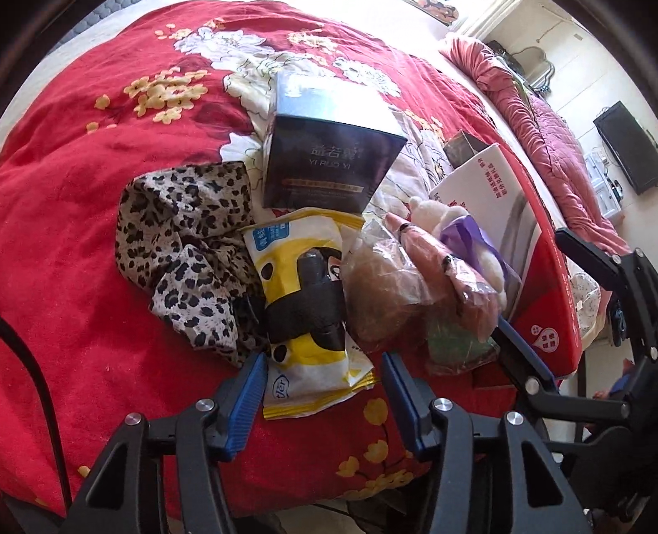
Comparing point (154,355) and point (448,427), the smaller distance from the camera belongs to point (448,427).
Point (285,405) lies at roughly 106 mm from the camera.
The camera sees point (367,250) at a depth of 128 mm.
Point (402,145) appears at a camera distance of 132 mm.
